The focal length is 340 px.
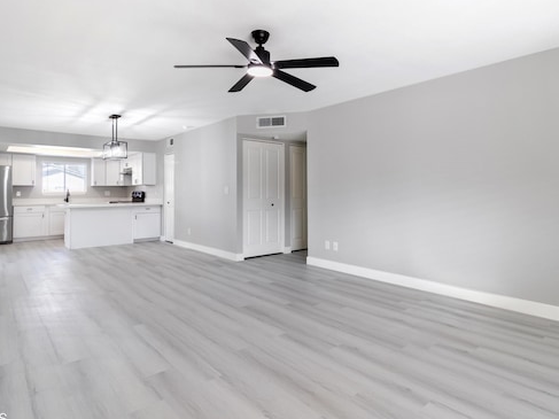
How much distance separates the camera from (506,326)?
9.84 feet

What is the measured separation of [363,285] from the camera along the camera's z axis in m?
4.38

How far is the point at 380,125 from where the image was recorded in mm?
4489

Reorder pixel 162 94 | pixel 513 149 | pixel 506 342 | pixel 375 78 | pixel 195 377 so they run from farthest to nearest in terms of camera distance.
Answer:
pixel 162 94, pixel 375 78, pixel 513 149, pixel 506 342, pixel 195 377

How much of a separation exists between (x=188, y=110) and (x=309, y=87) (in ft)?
9.43

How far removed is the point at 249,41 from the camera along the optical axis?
2.95 meters

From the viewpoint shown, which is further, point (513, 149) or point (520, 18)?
point (513, 149)

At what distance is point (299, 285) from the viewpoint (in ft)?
14.5

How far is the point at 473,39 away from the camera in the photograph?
2894 millimetres

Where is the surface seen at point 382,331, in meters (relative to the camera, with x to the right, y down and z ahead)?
(0.89, 1.04, 2.94)

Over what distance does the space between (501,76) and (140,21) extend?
11.3ft

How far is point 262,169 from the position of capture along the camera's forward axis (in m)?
6.31

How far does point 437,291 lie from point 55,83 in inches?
203

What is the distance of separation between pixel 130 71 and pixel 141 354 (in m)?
2.89

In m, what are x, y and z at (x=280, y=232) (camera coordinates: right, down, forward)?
(0.03, 0.44, 6.63)

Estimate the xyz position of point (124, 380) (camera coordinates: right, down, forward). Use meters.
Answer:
(-0.96, 1.06, 2.22)

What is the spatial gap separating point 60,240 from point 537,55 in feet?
32.8

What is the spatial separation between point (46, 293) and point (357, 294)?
11.9ft

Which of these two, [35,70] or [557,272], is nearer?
[557,272]

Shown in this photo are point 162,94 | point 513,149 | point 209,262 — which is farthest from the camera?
point 209,262

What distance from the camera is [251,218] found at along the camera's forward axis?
6.18 m

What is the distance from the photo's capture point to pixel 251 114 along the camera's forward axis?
5800 millimetres

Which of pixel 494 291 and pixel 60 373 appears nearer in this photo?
pixel 60 373
